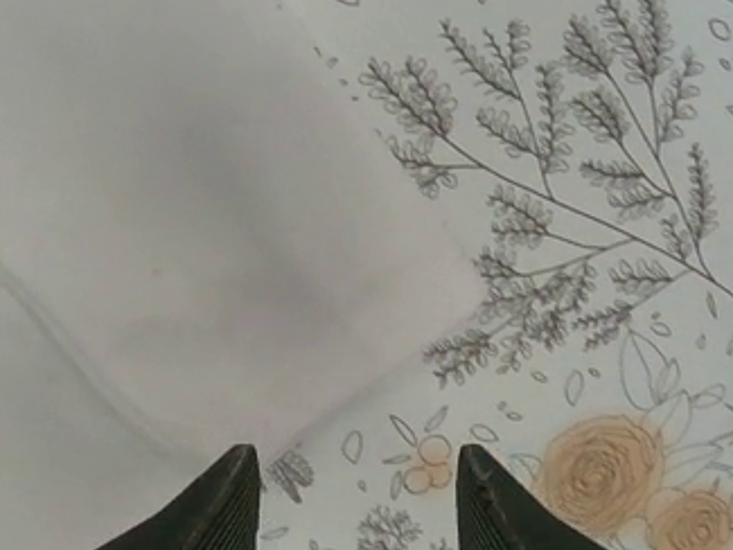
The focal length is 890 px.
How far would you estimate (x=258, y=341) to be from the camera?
8.55 inches

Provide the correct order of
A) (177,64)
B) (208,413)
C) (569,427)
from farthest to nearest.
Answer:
(569,427)
(208,413)
(177,64)

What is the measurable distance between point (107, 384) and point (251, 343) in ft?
0.118

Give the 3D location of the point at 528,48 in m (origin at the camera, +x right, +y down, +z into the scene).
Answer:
(0.038, -0.053, 0.214)

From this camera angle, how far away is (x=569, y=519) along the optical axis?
0.253 metres

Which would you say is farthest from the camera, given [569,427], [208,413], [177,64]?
[569,427]

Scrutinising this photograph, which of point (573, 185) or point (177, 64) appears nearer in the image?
point (177, 64)

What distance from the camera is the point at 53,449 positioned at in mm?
212

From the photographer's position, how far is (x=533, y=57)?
0.704ft

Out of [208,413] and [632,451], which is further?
[632,451]

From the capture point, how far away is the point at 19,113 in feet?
0.628

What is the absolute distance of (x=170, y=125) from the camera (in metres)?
0.199

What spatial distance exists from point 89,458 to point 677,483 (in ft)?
0.550

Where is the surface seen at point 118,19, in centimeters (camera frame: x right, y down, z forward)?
(-5.2, -5.4, 19.1)

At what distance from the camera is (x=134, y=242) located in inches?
8.03

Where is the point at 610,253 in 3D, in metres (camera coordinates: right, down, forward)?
(0.064, -0.005, 0.233)

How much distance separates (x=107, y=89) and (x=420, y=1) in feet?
0.237

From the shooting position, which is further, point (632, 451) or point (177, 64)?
point (632, 451)

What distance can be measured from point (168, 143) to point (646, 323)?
134 mm

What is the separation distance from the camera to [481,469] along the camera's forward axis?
0.427 ft

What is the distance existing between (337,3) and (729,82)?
0.103 m

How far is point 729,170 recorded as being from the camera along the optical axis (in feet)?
0.770
